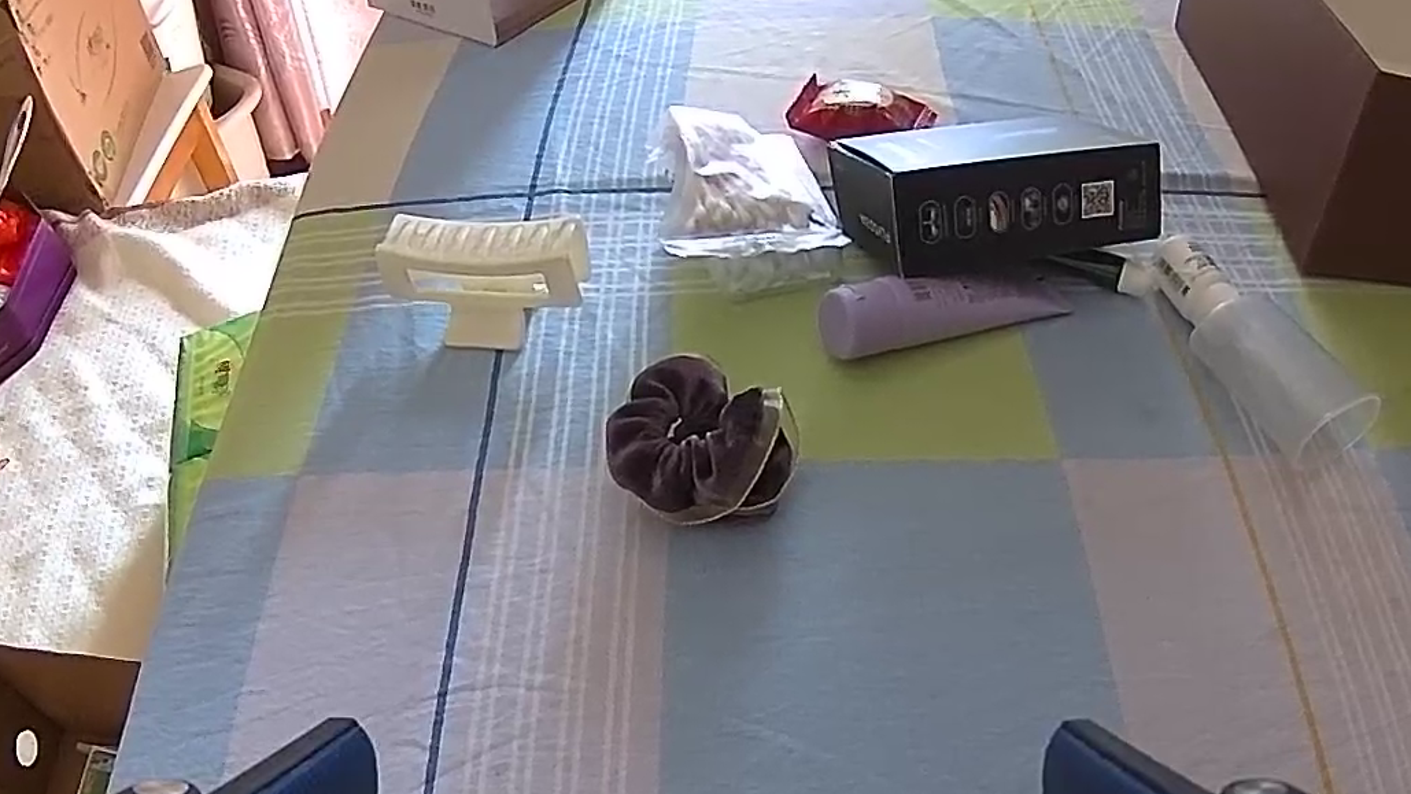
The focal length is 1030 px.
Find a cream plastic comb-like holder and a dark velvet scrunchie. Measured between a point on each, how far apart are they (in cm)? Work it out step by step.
Cream plastic comb-like holder: at (483, 273), depth ≈ 40.3 cm
Dark velvet scrunchie: at (704, 453), depth ≈ 34.0 cm
Offset in the image plane ≈ 11.7 cm
Depth offset = 40.3 - 34.0 = 6.3 cm
Total distance = sqrt(offset in the image plane^2 + depth offset^2) = sqrt(11.7^2 + 6.3^2) = 13.3 cm
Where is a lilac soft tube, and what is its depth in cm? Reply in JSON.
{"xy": [871, 316], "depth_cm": 39.4}
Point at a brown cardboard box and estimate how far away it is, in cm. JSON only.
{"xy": [71, 44], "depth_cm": 99.6}
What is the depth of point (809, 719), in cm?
31.8
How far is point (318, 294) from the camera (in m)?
0.459
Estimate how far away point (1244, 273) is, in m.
0.445
